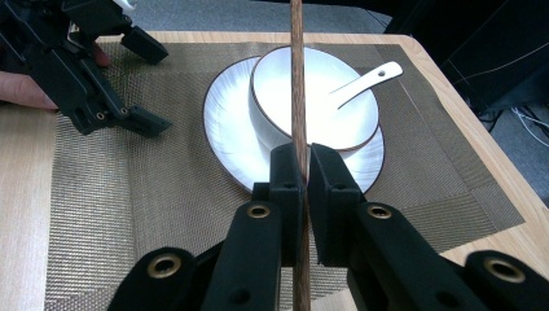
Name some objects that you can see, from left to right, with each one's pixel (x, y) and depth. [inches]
1. brown woven placemat: [119, 196], 8.9 in
2. white plate: [231, 134], 10.7 in
3. white ceramic spoon: [338, 97], 10.2 in
4. white bowl: [350, 127], 10.0 in

